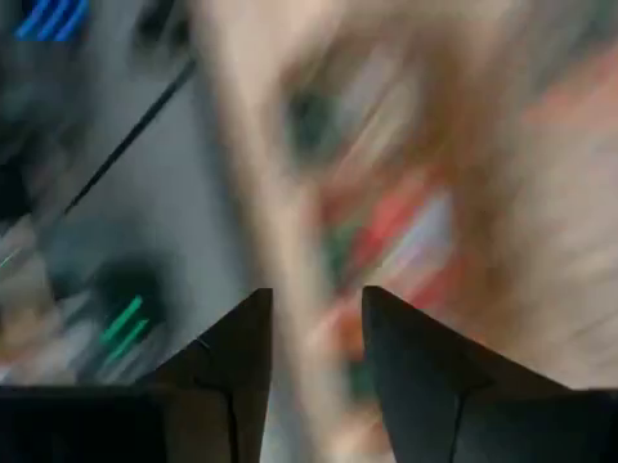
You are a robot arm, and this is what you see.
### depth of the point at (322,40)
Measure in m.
The depth is 0.212 meters.

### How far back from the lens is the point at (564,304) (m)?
That's 0.216 meters.

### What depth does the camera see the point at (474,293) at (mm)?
The camera is 212 millimeters from the point at (474,293).

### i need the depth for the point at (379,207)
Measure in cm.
About 21.6 centimeters from the camera.

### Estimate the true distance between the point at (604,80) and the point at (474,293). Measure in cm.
That's roughly 10.7 centimeters.

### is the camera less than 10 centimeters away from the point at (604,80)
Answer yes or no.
no

